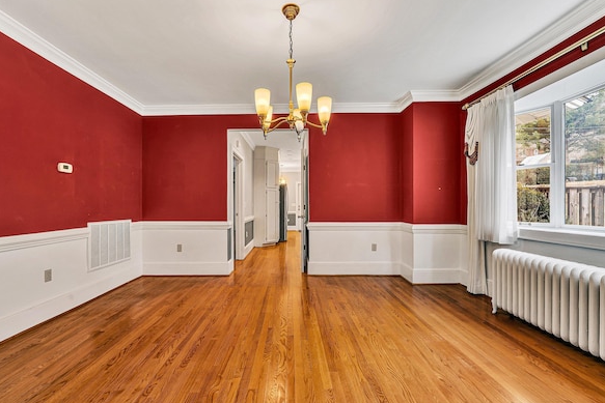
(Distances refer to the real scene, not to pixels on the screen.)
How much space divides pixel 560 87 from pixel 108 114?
17.2ft

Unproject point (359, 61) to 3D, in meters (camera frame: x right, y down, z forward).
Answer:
(0.63, -1.54, 3.16)

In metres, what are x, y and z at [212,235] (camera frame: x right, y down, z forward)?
(-1.44, 0.55, 4.75)

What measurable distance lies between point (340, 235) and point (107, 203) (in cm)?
331

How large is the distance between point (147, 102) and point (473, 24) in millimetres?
4388

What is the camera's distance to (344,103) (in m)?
4.48

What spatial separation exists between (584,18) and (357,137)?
2.78 metres

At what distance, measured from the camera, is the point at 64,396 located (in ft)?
6.01

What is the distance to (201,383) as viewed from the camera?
6.32ft

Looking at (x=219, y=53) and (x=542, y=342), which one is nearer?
(x=542, y=342)

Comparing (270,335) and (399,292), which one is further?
(399,292)

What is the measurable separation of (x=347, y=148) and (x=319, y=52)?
188cm

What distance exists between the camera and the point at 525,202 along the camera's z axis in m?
3.27

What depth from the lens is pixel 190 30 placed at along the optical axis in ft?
8.61

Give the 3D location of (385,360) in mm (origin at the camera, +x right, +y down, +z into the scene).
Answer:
(618, 1174, 2158)

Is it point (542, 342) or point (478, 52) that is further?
point (478, 52)

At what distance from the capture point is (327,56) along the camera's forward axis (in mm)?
3058

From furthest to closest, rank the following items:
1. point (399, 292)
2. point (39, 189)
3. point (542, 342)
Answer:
point (399, 292), point (39, 189), point (542, 342)

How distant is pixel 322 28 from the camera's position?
101 inches

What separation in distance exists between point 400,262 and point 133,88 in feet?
15.1

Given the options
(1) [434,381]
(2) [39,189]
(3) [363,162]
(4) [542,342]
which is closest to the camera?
(1) [434,381]

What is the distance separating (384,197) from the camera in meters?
4.63

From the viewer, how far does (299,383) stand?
1.90 meters
